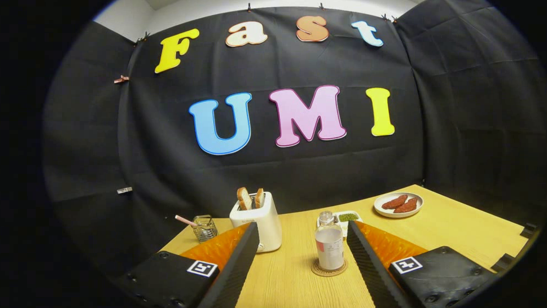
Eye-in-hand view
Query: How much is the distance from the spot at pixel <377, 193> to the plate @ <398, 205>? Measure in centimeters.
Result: approx. 31.8 cm
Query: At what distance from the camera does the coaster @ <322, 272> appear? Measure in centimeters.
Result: approx. 32.8 cm
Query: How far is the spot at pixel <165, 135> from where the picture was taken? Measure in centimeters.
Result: approx. 76.6 cm
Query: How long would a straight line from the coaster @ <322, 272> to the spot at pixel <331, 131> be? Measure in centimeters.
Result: approx. 66.8 cm
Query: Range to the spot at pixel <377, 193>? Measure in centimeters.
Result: approx. 84.0 cm
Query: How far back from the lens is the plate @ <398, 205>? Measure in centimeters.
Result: approx. 53.7 cm
